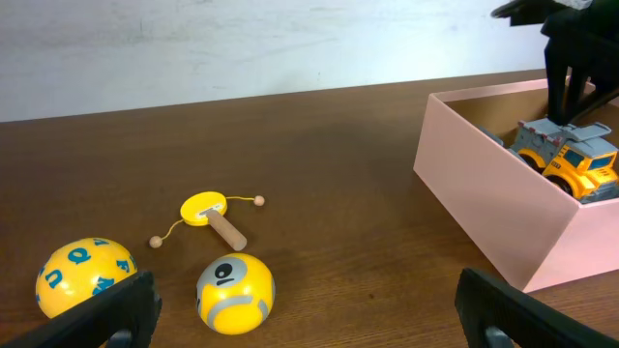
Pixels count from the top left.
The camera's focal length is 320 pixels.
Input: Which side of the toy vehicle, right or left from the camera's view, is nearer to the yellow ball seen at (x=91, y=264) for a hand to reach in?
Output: Left.
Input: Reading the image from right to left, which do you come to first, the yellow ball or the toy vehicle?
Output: The toy vehicle.
